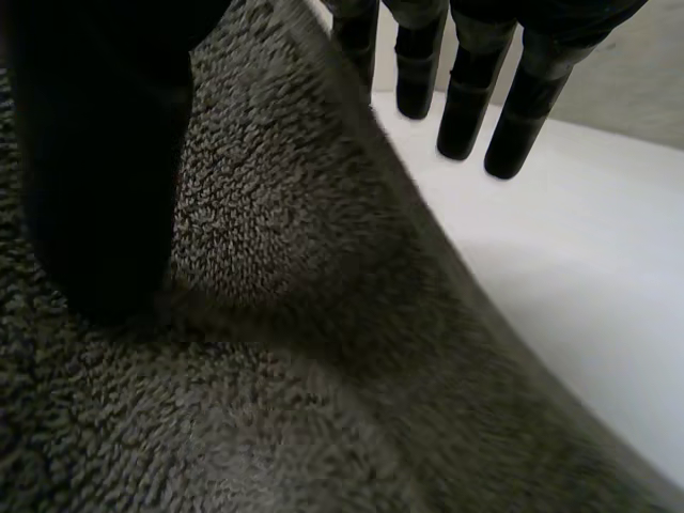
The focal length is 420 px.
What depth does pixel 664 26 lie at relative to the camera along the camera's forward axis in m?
0.47

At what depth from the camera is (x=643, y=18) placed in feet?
1.59

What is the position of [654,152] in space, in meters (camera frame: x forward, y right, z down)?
(0.449, 0.340, -0.108)

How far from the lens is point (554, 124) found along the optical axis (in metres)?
0.55

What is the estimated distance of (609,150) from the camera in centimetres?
45.5

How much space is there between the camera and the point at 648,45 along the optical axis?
1.601 feet

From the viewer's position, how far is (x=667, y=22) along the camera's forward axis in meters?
0.47

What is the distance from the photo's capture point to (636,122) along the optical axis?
0.52m

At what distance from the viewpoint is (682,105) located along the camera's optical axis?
472 mm

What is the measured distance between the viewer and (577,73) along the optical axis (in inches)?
22.12
